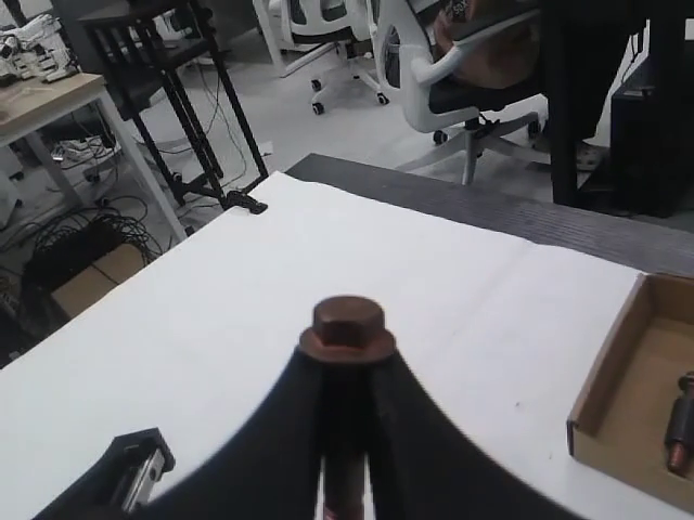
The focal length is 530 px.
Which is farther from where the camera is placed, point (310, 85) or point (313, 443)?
point (310, 85)

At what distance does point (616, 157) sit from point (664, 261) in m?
1.207

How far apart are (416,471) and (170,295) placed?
595mm

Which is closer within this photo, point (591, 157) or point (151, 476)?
point (151, 476)

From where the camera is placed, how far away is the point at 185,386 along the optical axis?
0.502 meters

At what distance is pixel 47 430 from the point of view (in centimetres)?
50.2

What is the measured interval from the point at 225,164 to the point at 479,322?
2.300 metres

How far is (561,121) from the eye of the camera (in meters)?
1.356

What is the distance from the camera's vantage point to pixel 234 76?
3852 millimetres

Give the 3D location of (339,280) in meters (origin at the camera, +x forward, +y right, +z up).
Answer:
(0.568, -0.008, -0.047)

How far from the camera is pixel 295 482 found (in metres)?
0.067

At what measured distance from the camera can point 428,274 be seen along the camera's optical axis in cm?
53.7

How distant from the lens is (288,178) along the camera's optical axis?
2.578 feet

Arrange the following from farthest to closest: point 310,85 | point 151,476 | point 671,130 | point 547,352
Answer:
point 310,85 > point 671,130 > point 547,352 > point 151,476

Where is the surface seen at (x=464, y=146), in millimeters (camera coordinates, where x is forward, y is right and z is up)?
(1995, 442, 337)

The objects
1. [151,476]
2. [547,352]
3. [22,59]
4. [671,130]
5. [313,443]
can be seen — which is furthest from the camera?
[22,59]

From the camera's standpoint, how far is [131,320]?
605mm

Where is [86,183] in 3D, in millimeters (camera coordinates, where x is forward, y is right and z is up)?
(2920, -1425, 289)

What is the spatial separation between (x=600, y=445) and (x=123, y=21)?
2.036 m

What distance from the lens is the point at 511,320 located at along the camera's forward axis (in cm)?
46.4

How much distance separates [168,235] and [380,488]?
222.5cm

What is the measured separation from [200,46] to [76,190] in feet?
4.248

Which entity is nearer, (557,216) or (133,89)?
(557,216)
